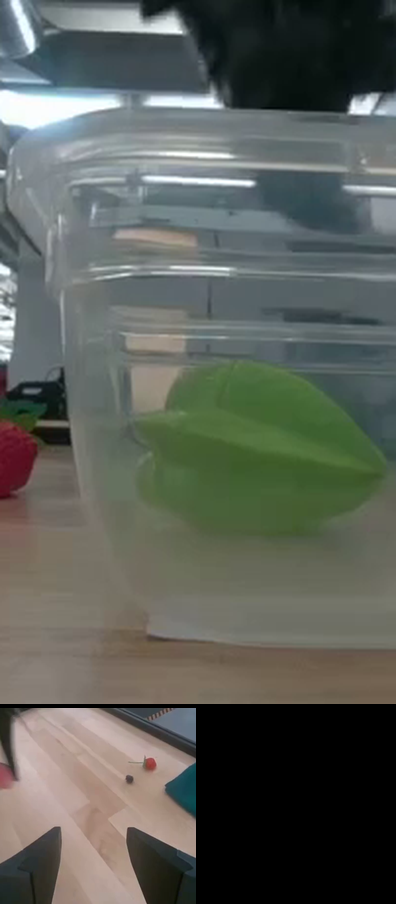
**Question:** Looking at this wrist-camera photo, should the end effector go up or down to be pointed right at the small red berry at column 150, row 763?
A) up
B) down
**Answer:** A) up

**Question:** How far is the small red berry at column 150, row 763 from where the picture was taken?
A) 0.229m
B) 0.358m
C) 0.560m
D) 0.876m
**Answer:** B) 0.358m

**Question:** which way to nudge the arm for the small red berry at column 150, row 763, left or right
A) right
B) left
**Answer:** A) right

